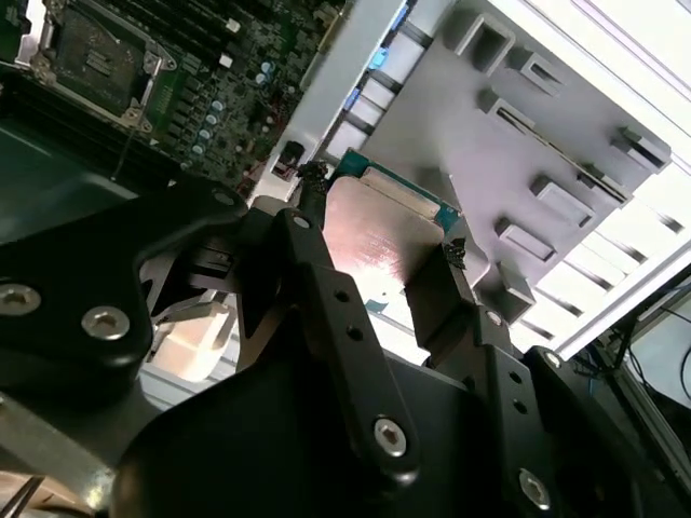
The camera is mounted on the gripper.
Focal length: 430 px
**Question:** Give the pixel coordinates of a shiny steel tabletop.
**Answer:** not in view

